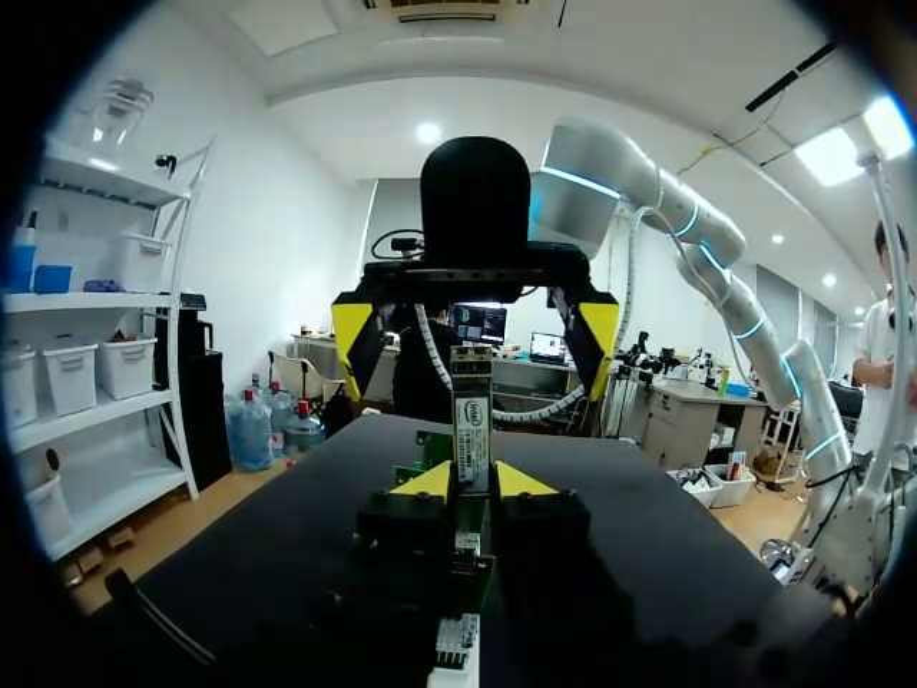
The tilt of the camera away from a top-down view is 86°.
